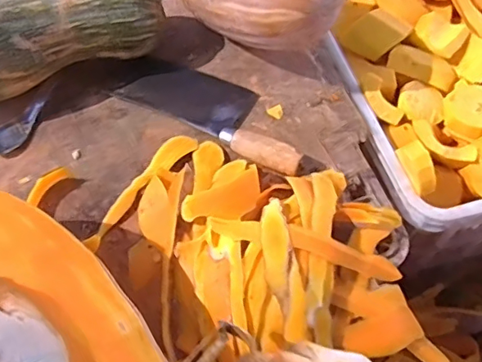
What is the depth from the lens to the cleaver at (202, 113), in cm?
61.3
